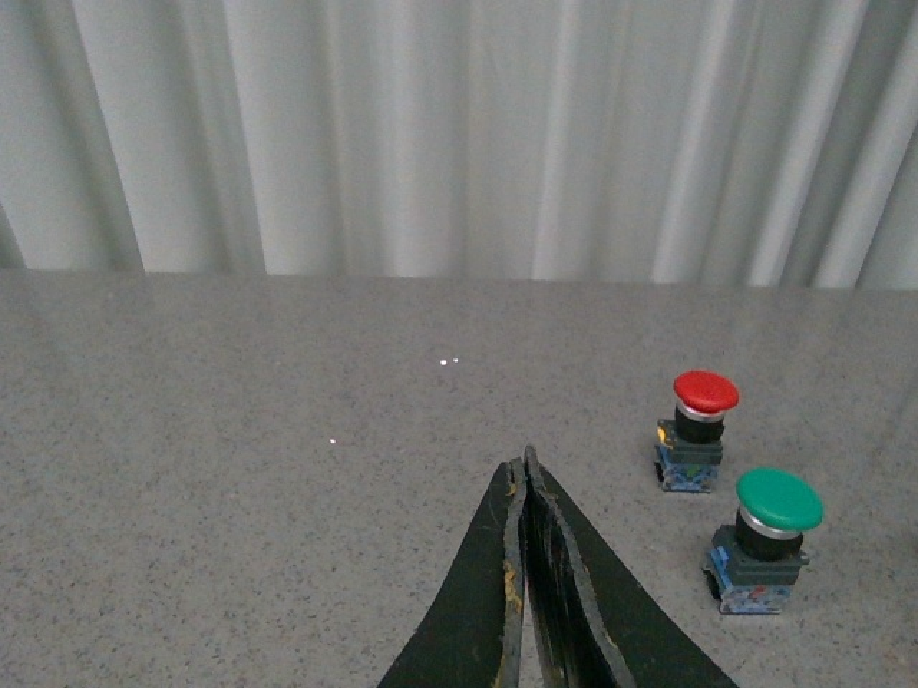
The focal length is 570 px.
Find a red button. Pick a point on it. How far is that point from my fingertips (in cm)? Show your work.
Where the fingertips would meet: pixel (508, 473), depth ≈ 10.2 cm
Red button: pixel (703, 390), depth ≈ 34.4 cm
Ahead = object depth − fingertip depth = 34.4 − 10.2 = 24.2 cm
Right of the fingertips ≈ 13.9 cm
Down from the fingertips ≈ 0.2 cm
Distance = √(ahead² + right² + down²) = √(24.2² + 13.9² + 0.2²) = 27.9 cm
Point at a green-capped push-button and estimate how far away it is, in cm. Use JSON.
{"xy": [776, 495], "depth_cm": 27.1}
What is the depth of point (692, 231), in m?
0.64
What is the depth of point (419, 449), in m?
0.41
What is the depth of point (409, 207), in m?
0.63
